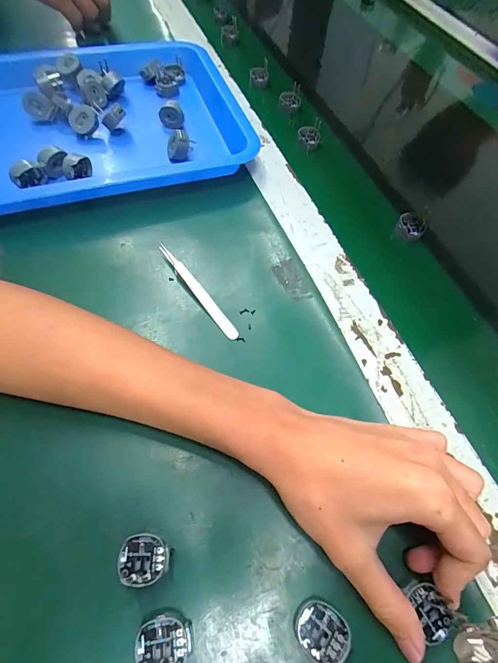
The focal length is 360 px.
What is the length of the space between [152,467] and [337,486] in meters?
0.12

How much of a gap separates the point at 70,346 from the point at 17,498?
4.03 inches

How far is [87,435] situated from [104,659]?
0.396ft

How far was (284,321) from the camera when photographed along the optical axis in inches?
11.63

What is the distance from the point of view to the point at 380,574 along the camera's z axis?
0.19 metres

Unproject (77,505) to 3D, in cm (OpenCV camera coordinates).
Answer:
(-10.7, 10.8, 22.3)

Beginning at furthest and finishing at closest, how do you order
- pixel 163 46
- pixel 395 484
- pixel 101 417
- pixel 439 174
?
pixel 439 174
pixel 163 46
pixel 101 417
pixel 395 484

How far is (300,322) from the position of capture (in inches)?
11.57

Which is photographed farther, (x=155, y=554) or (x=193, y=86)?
(x=193, y=86)

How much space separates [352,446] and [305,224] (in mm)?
230

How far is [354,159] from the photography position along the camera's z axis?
734mm

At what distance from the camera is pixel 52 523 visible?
21.7 cm

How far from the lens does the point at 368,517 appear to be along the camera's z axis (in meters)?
0.18

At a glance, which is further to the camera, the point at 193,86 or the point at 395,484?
the point at 193,86

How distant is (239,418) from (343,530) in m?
0.08

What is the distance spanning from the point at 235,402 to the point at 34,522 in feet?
0.46

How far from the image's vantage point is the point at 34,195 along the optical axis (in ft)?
1.04

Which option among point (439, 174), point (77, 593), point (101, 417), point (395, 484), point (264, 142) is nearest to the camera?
point (395, 484)

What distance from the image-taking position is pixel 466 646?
0.479 ft

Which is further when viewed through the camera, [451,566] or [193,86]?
[193,86]

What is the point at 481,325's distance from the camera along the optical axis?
1.046 ft

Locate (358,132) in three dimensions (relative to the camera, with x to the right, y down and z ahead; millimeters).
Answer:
(413, -750, 1344)

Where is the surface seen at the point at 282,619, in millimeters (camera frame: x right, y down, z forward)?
(18, 159, 197)
